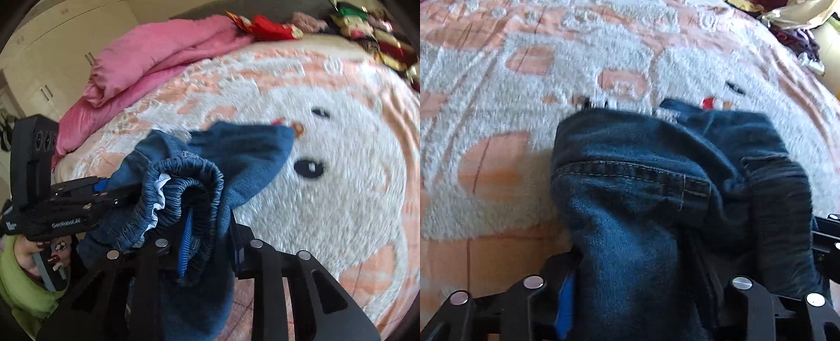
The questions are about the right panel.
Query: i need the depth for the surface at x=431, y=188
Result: 12.2 centimeters.
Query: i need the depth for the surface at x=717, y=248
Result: 10.6 centimeters.
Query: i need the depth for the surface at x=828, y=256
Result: 10.4 centimeters.
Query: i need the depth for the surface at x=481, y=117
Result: 16.5 centimeters.
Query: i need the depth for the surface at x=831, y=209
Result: 20.8 centimeters.
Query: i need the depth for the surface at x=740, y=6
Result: 133.1 centimeters.
